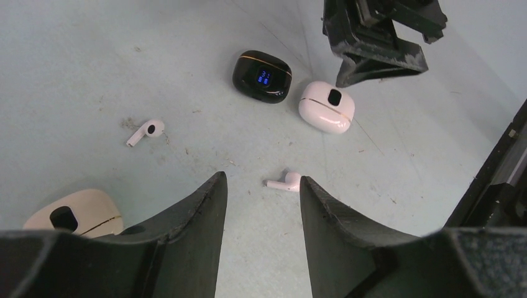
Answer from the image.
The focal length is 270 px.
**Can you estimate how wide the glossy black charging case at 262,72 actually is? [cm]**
5.2 cm

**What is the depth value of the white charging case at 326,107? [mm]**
248 mm

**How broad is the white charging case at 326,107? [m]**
0.052 m

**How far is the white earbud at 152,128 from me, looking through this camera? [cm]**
21.0 cm

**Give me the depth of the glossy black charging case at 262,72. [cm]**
23.8 cm

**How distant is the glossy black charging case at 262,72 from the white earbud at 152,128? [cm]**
10.5 cm

